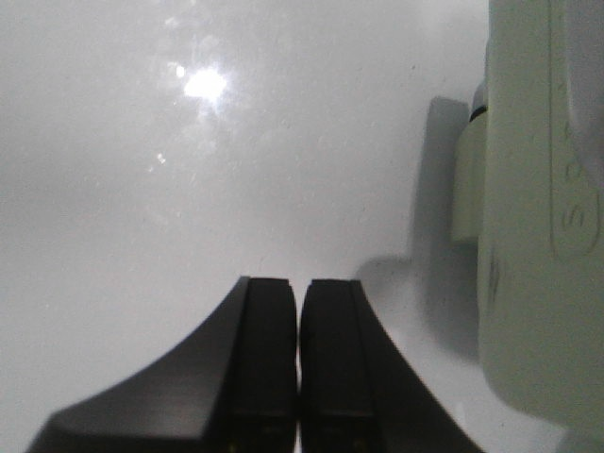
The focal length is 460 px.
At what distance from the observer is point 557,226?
188 mm

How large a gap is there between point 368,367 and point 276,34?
312 mm

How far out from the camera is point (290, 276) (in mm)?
307

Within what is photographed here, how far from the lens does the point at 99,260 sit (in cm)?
28.0

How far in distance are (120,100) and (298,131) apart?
0.399 ft

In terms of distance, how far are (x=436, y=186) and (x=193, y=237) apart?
0.183 meters

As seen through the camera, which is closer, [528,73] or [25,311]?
[528,73]

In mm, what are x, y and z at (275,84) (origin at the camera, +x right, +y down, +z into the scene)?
(-20, -89, 339)

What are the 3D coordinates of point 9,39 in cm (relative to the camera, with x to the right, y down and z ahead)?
(-18.9, -10.7, 30.0)

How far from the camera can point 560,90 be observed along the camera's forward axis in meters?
0.194

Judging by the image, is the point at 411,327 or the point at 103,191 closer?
the point at 103,191

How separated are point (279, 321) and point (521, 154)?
16.7cm

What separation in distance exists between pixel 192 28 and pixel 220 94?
0.053m

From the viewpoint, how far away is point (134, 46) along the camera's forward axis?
0.319 m

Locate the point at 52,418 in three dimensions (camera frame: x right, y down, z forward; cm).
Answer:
(-3.3, 2.8, 6.1)

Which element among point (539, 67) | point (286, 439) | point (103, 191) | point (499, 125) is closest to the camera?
point (286, 439)

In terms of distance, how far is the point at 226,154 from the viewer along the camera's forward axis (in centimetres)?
31.7

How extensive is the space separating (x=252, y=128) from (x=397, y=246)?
133mm

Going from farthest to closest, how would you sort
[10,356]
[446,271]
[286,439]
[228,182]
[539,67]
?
[446,271], [228,182], [10,356], [539,67], [286,439]

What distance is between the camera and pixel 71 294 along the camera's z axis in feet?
0.893

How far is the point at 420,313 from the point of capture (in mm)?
324

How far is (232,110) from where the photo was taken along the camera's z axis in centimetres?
32.6

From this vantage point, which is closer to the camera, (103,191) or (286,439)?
(286,439)
